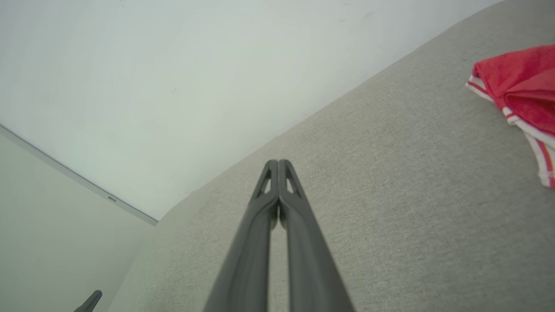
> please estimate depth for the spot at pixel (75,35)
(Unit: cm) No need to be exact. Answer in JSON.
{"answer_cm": 60}
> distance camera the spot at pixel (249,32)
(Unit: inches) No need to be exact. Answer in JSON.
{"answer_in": 22}
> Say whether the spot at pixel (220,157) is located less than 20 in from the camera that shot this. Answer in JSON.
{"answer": false}
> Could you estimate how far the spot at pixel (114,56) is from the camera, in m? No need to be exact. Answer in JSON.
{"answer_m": 0.62}
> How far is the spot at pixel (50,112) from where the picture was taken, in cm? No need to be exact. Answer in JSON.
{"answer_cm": 76}
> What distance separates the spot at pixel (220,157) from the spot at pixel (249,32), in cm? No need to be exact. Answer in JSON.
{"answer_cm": 43}
